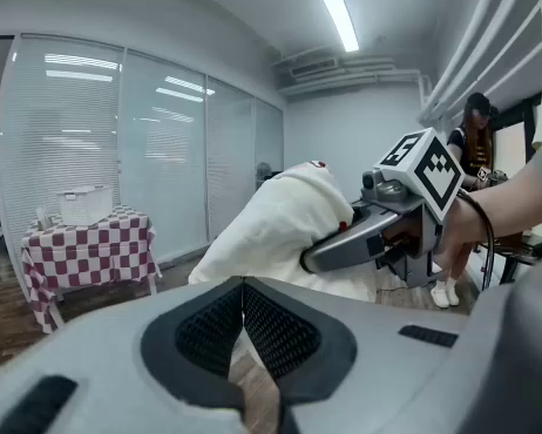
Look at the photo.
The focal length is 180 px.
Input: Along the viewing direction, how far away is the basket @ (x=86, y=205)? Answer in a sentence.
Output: It's roughly 67.5 centimetres from the lens.
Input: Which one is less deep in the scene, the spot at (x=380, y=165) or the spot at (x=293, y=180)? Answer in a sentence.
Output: The spot at (x=293, y=180) is closest.
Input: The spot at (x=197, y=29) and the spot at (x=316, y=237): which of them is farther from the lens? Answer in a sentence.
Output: The more distant is the spot at (x=197, y=29).
